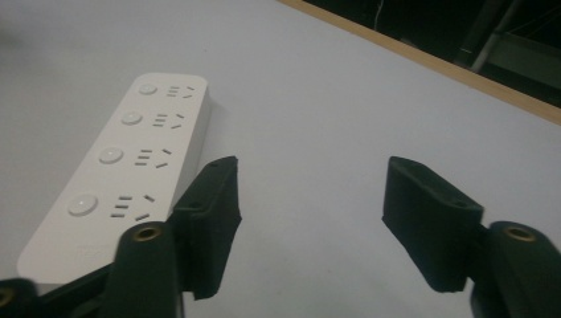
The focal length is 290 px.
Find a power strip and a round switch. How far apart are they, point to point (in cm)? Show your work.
Power strip: pixel (135, 174), depth ≈ 19.2 cm
Round switch: pixel (82, 204), depth ≈ 17.0 cm
Gap in the image plane ≈ 2.7 cm
Depth gap = 19.2 - 17.0 = 2.2 cm
Straight-line distance = sqrt(gap in the image plane^2 + depth gap^2) = sqrt(2.7^2 + 2.2^2) = 3.5 cm
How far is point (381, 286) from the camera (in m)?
0.19
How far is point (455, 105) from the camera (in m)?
0.36
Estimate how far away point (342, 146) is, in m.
0.28
